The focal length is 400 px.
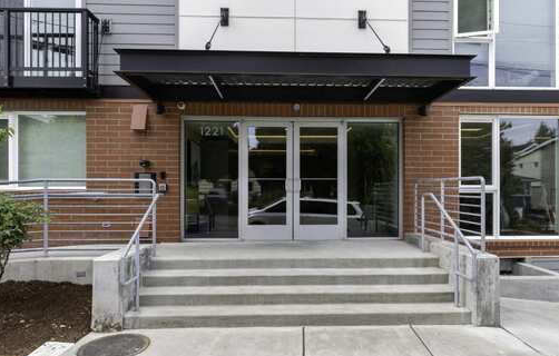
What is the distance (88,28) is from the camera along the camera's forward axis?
21.5 ft

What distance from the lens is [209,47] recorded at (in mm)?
6743

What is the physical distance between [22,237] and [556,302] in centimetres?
731

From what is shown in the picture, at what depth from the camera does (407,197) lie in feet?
22.6

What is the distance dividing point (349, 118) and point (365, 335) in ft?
13.0

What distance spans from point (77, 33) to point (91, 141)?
1.81m

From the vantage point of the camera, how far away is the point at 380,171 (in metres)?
7.14

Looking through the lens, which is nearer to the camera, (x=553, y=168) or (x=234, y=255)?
(x=234, y=255)

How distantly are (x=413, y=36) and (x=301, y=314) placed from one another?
5193mm

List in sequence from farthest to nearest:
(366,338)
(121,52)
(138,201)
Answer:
(138,201) > (121,52) > (366,338)

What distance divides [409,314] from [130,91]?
18.2 ft

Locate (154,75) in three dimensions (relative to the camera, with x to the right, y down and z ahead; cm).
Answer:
(-166, -136, 541)

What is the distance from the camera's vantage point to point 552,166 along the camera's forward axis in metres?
7.13

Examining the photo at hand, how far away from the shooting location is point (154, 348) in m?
3.93

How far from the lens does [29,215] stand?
4.81 metres

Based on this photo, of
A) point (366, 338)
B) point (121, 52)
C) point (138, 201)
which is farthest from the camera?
point (138, 201)

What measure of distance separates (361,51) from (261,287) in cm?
433

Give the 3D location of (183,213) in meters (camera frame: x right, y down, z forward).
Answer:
(-1.67, 0.61, 6.96)

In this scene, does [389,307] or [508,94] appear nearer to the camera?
[389,307]

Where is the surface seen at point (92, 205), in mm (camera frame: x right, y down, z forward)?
(-3119, 462, 6747)

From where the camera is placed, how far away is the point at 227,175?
7062 mm

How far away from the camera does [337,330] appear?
432 cm

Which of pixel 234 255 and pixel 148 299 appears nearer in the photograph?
pixel 148 299
